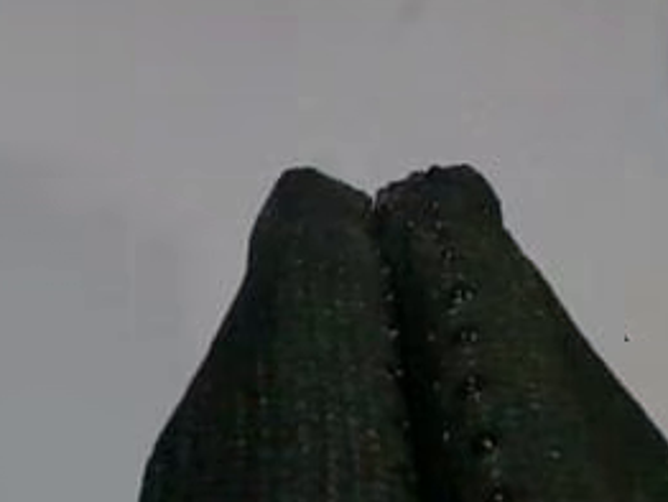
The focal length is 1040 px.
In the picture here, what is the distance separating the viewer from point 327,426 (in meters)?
0.063

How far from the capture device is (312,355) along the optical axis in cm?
6.7

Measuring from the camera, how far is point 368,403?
66 mm

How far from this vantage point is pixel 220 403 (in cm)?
6.6

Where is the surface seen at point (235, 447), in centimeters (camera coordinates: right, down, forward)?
(-0.6, 1.1, 6.2)

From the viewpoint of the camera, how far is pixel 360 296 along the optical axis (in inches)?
2.94

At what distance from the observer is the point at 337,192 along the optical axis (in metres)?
0.090

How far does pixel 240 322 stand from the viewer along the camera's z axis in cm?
7.3

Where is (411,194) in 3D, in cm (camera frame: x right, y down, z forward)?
(0.7, -0.5, 9.0)

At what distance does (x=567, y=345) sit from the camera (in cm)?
7.2

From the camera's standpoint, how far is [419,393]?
0.228 ft

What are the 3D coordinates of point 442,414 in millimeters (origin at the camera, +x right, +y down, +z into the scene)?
(7, 10, 66)

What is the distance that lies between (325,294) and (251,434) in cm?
1.4
